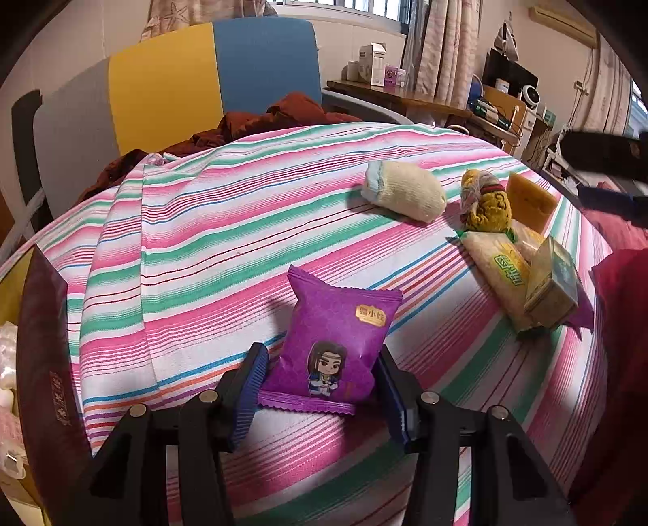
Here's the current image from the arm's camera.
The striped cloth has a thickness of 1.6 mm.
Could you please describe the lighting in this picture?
The scene is brightly lit, with daylight coming from the windows in the background.
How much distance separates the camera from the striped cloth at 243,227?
The z-distance from the camera to the striped cloth at 243,227 is 0.186m.
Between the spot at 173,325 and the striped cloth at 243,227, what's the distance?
In the real scene, the spot at 173,325 and the striped cloth at 243,227 are separated by 0.094m, point to point.
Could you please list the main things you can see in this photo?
I can see a striped cloth, a purple snack packet, a group of small packaged items, a chair with grey, yellow and blue sections, a brown box, curtains and black gripper jaws.
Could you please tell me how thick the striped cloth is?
The striped cloth is 1.6 mm thick.
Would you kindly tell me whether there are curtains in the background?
Yes, there are.
